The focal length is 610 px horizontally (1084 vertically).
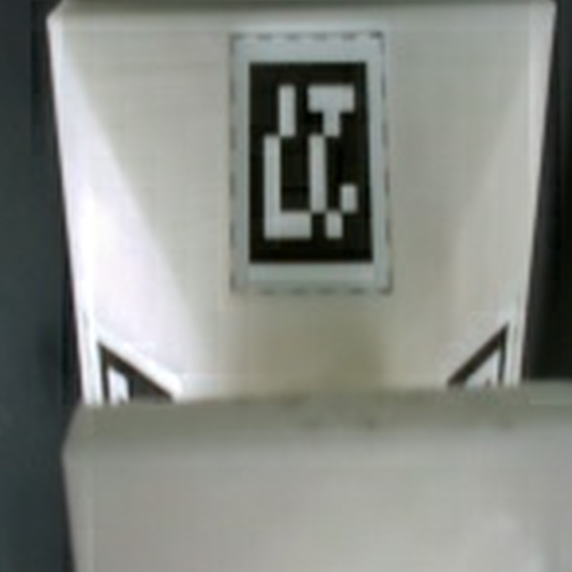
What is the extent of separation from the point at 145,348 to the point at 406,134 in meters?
0.04

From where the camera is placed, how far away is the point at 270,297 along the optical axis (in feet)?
0.29

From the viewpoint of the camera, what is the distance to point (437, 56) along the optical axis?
0.09m

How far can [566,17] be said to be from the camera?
0.12 meters

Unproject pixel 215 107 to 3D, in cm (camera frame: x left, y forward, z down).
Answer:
(1.0, 8.7, -1.4)

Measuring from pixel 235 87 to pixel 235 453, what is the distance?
3.4cm

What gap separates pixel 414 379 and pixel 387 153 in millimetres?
19

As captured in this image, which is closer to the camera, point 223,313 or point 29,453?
point 223,313

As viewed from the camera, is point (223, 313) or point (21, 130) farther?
point (21, 130)

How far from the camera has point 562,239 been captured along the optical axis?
0.13m

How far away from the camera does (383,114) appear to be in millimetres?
87

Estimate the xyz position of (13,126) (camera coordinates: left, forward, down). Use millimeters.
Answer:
(51, 116, -17)

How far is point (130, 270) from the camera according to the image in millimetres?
90

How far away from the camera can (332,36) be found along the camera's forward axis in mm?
86

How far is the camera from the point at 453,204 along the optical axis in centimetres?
9.0

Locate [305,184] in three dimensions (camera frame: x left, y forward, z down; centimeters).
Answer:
(-0.3, 8.8, -0.8)

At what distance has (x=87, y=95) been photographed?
0.09 metres

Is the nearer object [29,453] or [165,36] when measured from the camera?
[165,36]

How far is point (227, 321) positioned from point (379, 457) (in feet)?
0.10

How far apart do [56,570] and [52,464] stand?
16mm
